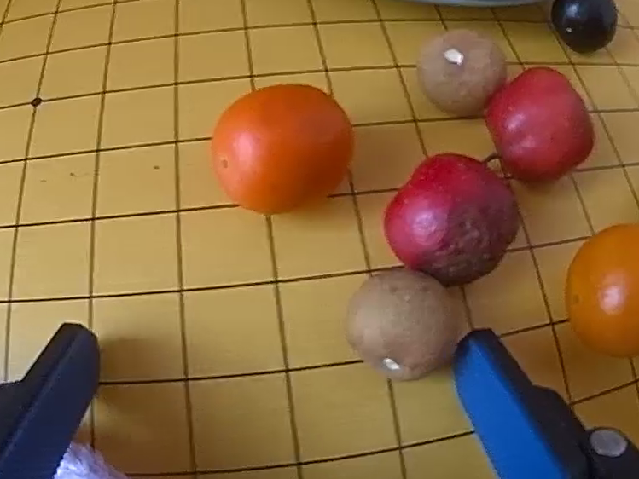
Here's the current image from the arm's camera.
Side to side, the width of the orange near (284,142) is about 0.03 m.
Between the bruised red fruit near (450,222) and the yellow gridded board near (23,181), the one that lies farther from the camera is the yellow gridded board.
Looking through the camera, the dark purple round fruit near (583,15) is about 0.16 m away.
